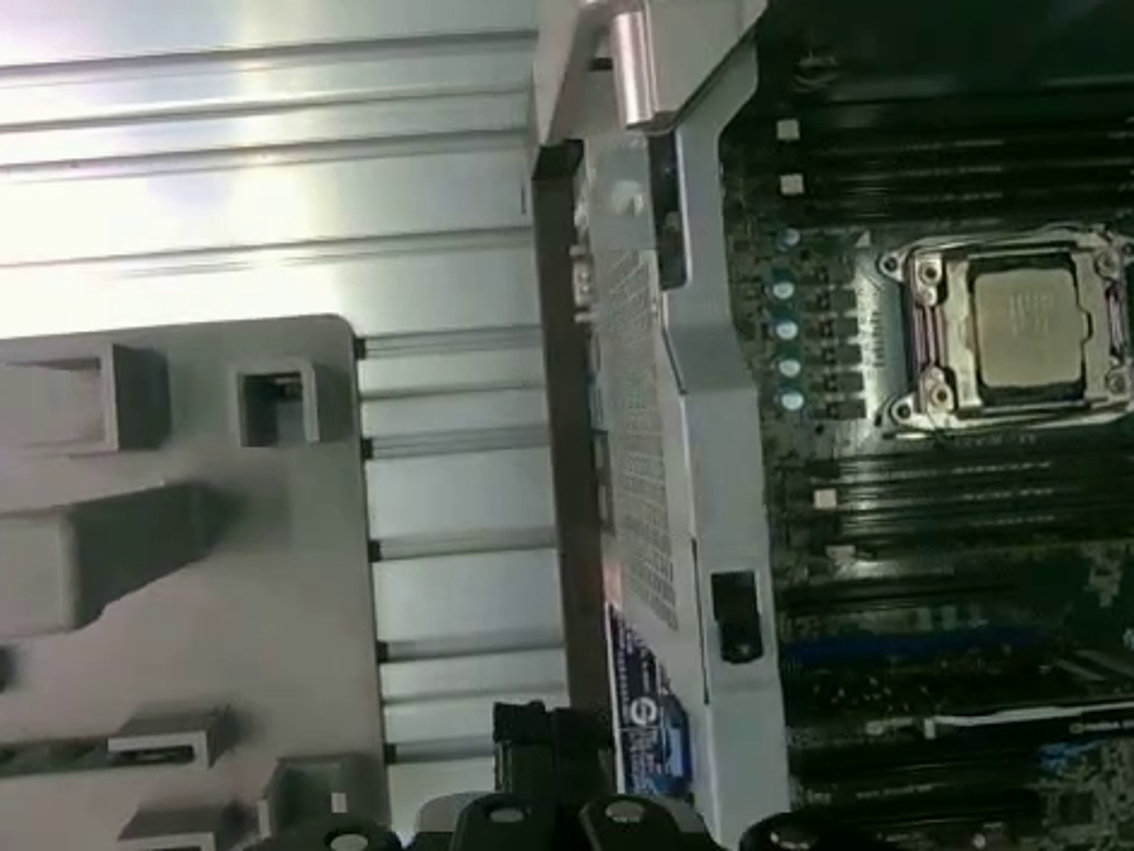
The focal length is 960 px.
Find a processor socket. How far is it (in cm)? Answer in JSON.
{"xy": [1017, 316], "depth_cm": 35.5}
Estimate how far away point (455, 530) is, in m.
0.37
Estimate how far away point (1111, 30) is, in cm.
30.8
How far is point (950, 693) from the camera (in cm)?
30.1
